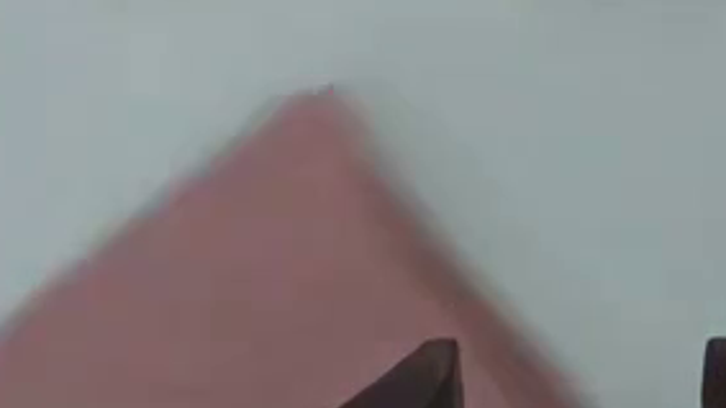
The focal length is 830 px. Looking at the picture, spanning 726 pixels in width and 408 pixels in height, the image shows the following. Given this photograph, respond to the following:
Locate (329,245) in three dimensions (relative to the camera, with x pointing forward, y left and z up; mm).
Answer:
(319, 11, -16)

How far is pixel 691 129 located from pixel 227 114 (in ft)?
0.655

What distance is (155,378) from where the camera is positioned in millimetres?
326

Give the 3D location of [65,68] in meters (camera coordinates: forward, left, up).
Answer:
(0.438, 0.143, 0.066)

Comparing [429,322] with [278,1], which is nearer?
[429,322]

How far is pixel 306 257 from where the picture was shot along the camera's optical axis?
0.321 m

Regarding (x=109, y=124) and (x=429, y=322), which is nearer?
(x=429, y=322)

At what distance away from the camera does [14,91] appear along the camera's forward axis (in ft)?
1.463

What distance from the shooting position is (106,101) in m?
0.415

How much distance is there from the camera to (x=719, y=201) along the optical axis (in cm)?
26.2

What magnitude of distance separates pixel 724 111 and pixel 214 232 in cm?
20.2

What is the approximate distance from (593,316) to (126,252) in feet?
0.650

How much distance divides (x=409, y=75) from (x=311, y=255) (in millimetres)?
84

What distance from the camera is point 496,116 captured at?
1.033ft

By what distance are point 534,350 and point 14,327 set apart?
0.737 ft

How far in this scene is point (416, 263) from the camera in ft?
0.983

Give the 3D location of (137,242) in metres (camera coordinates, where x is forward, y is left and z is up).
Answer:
(0.363, 0.091, -0.016)

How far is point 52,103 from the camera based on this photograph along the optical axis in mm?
430

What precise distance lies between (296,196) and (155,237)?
0.065 meters

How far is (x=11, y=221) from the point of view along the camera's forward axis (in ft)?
1.322
